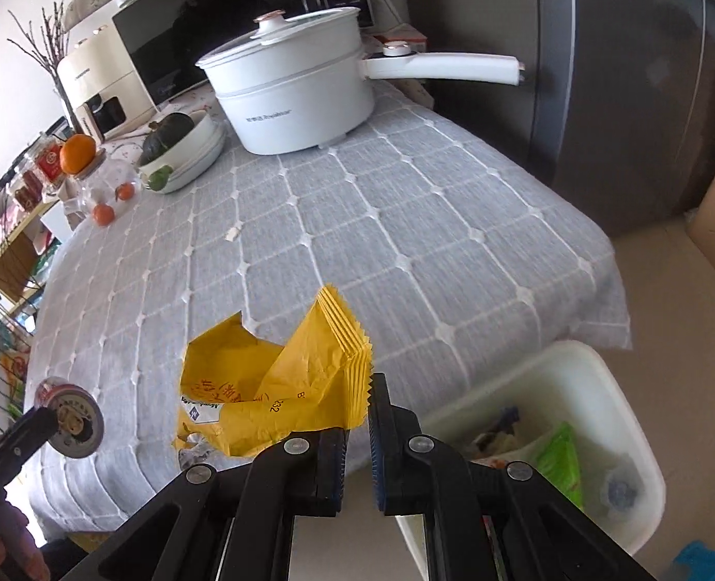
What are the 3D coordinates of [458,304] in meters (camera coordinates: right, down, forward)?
(0.075, 0.010, 0.229)

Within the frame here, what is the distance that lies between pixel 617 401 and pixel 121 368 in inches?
18.97

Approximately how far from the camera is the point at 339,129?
0.39m

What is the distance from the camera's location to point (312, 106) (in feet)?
1.13

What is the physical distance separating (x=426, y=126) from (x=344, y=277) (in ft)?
0.87

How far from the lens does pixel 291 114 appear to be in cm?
34.5

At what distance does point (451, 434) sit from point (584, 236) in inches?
9.95

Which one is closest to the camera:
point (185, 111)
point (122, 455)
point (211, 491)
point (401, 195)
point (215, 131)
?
point (211, 491)

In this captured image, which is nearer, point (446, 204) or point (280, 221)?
point (446, 204)

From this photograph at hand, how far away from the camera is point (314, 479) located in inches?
2.74

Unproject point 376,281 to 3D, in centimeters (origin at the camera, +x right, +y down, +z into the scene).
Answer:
(1.5, -0.7, 25.8)

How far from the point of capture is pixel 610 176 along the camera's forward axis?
40.5 cm

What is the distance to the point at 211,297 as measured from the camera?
28.9 centimetres

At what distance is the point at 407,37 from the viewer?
0.51 metres

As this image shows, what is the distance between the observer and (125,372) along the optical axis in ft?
0.84

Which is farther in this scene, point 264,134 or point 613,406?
point 264,134

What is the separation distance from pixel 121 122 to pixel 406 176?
0.66m

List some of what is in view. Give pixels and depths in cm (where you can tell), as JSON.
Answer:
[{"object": "white bin", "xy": [552, 384], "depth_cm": 28.5}, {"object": "yellow wrapper", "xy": [273, 384]}]
